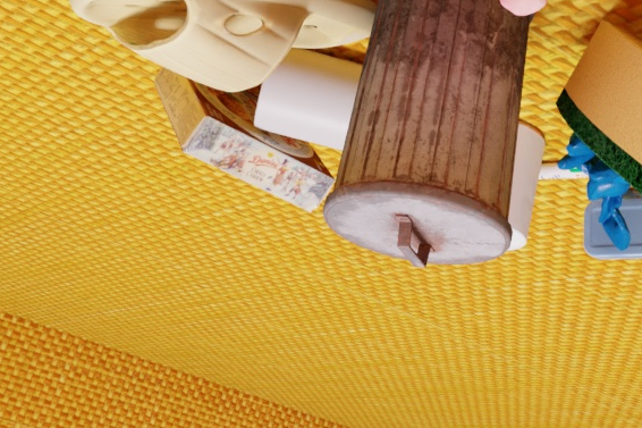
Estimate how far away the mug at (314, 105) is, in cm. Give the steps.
Endpoints: (261, 85), (353, 109)
Actual size ~ 8.6 cm
Size in the image = sqrt((353 - 261)**2 + (109 - 85)**2) = 95 px
Focal length ~ 1040 px
Distance = focal length * actual size / size in the image = 1040 * 8.6 / 95 = 94.1 cm
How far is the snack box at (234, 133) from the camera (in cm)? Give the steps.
Endpoints: (157, 90), (330, 174)
Actual size ~ 18.0 cm
Size in the image = sqrt((330 - 157)**2 + (174 - 90)**2) = 192 px
Distance = focal length * actual size / size in the image = 1040 * 18.0 / 192 = 97.5 cm
